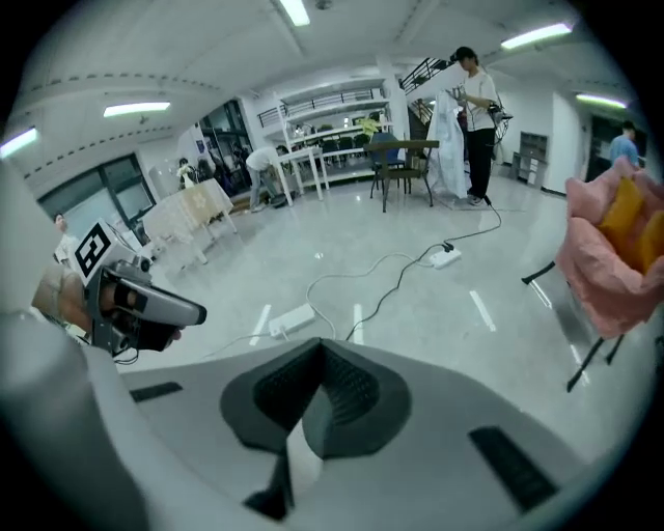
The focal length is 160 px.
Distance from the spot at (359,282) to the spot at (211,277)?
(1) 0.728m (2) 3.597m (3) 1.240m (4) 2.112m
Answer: (3)
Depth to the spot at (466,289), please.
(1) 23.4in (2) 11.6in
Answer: (1)
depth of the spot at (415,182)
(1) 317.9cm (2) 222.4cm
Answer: (2)
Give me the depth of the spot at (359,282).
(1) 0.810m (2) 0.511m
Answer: (1)
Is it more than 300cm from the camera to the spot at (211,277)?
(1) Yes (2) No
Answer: (2)
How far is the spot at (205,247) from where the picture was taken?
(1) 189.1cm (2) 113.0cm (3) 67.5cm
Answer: (1)
